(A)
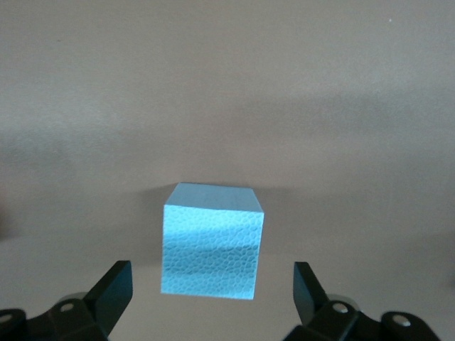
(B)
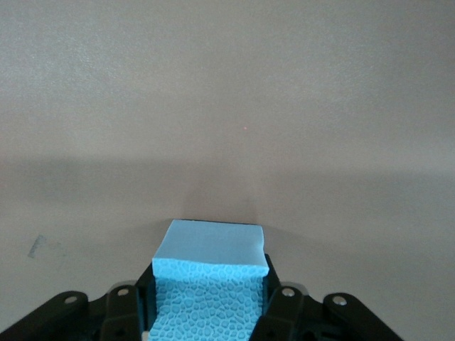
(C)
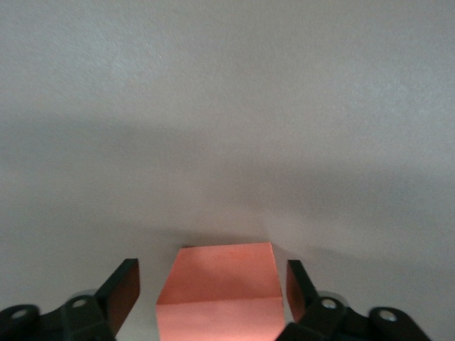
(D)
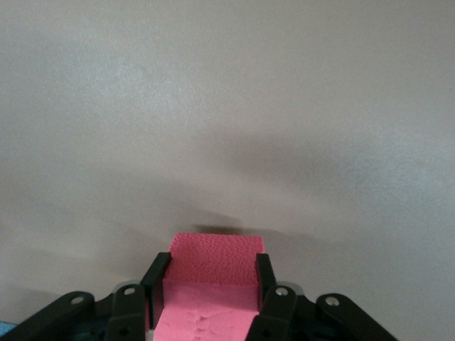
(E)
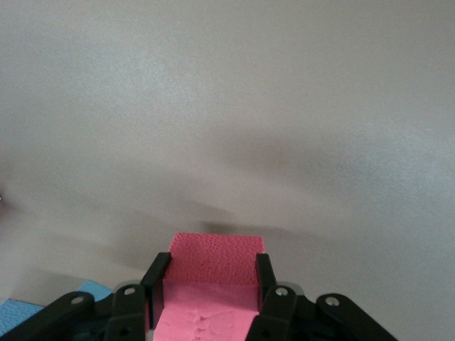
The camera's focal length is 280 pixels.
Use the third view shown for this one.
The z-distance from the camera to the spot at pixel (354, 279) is 188 millimetres.
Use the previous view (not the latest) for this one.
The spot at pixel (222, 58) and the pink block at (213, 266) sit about 142 millimetres from each other.
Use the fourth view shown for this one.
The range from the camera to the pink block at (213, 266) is 150 millimetres.
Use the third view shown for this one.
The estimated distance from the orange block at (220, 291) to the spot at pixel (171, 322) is 27 millimetres.
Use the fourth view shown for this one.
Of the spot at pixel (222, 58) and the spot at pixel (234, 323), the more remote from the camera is the spot at pixel (222, 58).
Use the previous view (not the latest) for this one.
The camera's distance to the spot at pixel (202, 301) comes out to 143 millimetres.
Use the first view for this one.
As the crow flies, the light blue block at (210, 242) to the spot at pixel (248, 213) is 29 millimetres.
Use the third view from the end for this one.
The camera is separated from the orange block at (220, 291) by 140 millimetres.
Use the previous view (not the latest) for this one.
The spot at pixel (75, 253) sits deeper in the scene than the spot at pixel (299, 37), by 35 millimetres.
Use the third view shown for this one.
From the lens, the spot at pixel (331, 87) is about 165 millimetres away.
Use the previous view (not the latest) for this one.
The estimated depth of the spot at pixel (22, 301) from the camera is 238 millimetres.
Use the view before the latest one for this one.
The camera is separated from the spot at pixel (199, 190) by 214 millimetres.
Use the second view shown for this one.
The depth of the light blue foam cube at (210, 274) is 128 millimetres.
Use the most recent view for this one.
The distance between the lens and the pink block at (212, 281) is 145 millimetres.
